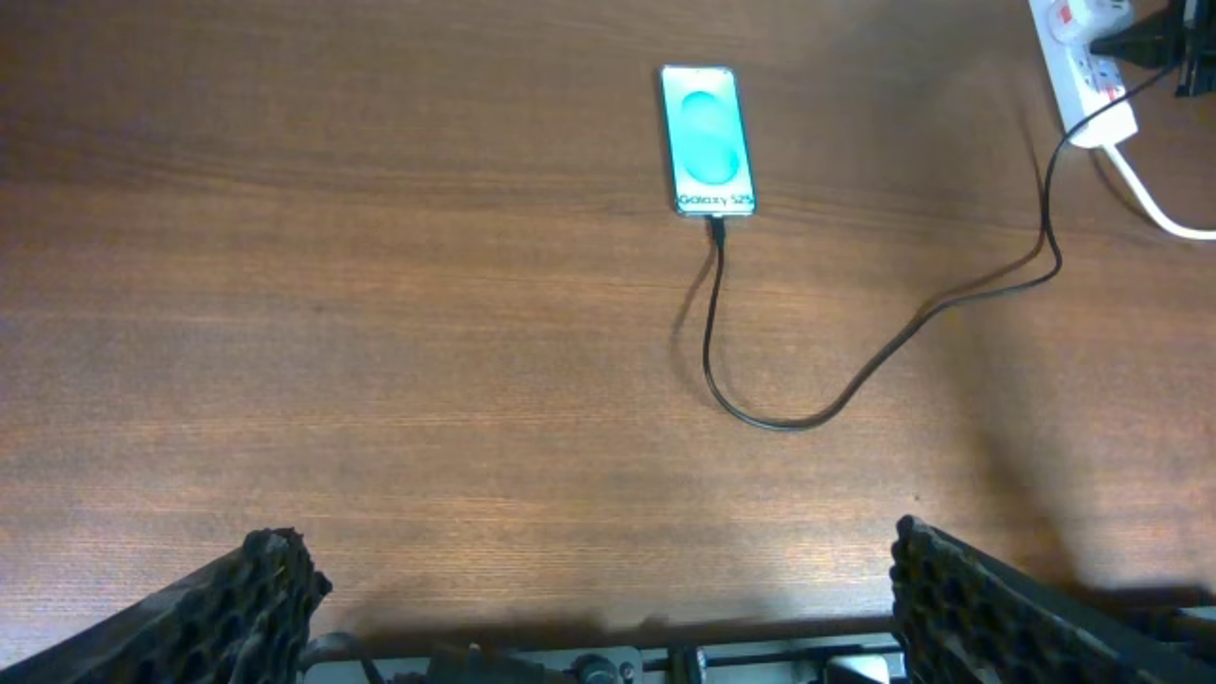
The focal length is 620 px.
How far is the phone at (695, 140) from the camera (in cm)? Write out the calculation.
Actual size ≈ 6.8 cm
Edges: (669, 144), (743, 135)
Apparent size = √((743 − 669)² + (144 − 135)²) = 75 px
Distance from the camera = focal length × actual size / apparent size = 620 × 6.8 / 75 = 56.2 cm
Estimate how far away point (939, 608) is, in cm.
8.7
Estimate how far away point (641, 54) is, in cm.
55.6
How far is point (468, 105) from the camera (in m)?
0.51
